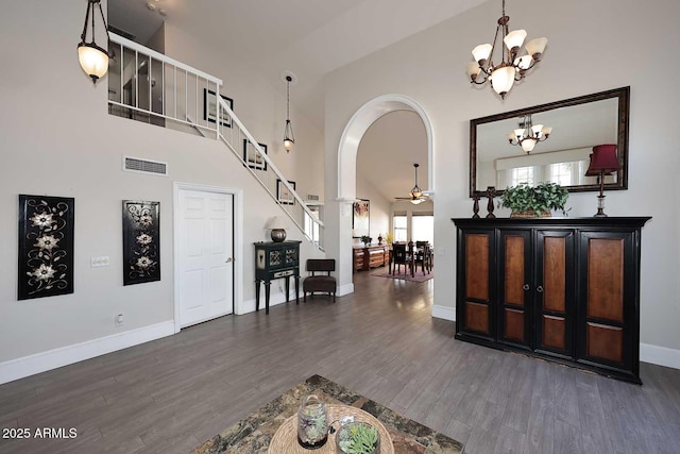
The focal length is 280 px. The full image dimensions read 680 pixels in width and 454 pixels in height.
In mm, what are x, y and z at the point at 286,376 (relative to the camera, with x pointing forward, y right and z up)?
(2961, -560, -1563)

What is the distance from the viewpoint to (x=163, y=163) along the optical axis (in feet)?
12.9

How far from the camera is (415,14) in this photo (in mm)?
4617

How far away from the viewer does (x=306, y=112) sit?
8.09 m

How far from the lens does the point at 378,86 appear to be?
5.43 m

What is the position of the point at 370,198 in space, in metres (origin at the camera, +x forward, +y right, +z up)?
(11.01, 1.17, 1.11)

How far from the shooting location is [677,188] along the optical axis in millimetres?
3057

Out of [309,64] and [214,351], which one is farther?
[309,64]

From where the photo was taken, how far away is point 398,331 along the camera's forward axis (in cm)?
416

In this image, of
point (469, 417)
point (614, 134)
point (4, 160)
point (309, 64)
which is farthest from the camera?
point (309, 64)

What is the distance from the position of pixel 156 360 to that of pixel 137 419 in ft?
3.51

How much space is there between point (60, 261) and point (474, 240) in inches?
194

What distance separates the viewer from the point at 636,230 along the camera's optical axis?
2801 millimetres

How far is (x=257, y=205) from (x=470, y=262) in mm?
3610

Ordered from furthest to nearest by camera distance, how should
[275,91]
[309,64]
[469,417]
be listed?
[275,91] > [309,64] > [469,417]

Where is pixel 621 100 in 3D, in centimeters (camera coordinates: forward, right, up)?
(327, 324, 146)

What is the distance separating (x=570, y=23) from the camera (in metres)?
3.57

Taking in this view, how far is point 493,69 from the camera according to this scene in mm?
2664

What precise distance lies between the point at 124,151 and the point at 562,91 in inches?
222

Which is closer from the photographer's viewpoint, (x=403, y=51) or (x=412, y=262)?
(x=403, y=51)

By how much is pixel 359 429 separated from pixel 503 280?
3.04 meters

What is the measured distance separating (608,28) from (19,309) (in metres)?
7.23
